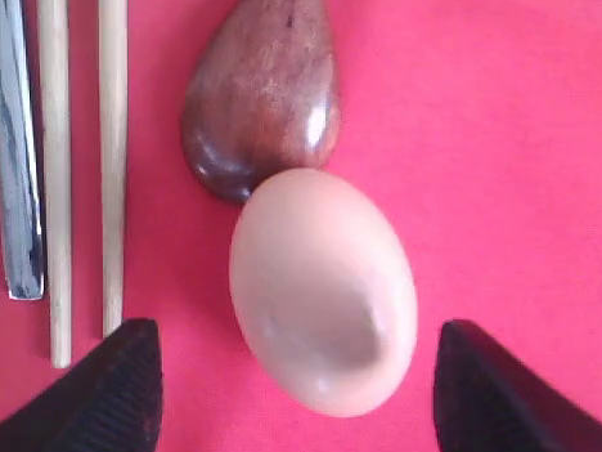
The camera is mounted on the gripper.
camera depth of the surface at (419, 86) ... 0.166 meters
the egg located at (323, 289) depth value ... 0.134 meters
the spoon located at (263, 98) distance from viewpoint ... 0.153 meters
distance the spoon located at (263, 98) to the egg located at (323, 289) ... 0.050 meters
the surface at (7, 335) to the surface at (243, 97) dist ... 0.092 meters
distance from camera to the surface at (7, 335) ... 0.174 meters
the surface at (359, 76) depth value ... 0.165 meters
